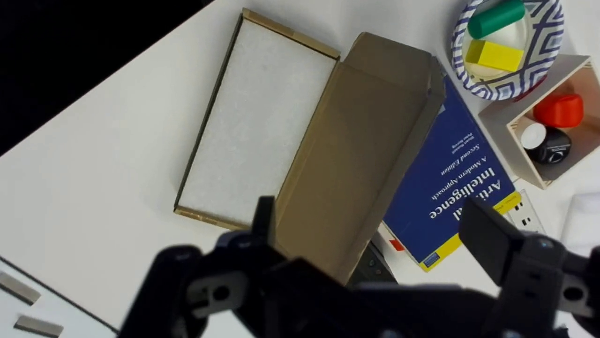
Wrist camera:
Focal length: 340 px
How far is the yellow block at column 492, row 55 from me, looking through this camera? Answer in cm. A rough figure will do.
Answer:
46
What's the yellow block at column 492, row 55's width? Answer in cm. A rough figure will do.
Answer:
3
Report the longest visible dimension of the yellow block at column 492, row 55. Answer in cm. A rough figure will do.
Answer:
7
